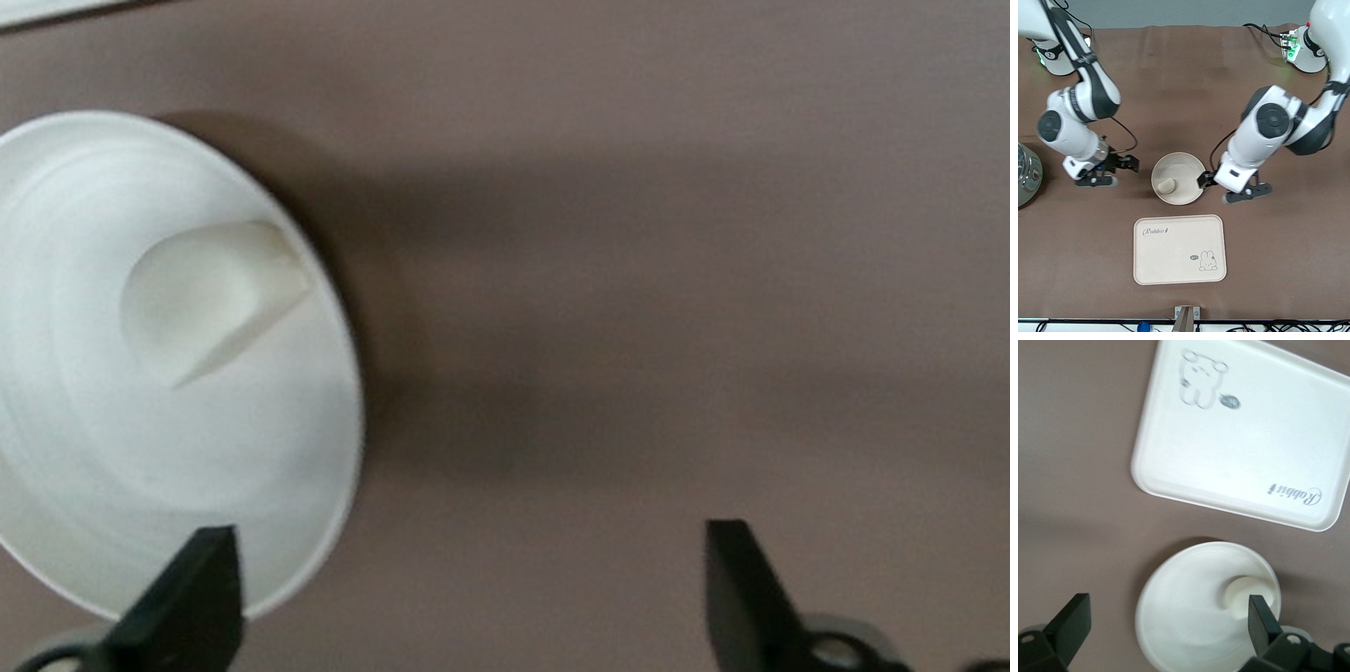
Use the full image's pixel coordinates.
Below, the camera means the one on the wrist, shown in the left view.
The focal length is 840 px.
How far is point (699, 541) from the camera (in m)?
0.28
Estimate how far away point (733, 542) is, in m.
0.14
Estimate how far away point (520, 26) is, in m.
0.27
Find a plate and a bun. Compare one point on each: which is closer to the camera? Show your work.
Plate: at (46, 407), depth ≈ 33.6 cm
Bun: at (211, 294), depth ≈ 30.1 cm
Compare the depths: 30.1 < 33.6
Closer: bun
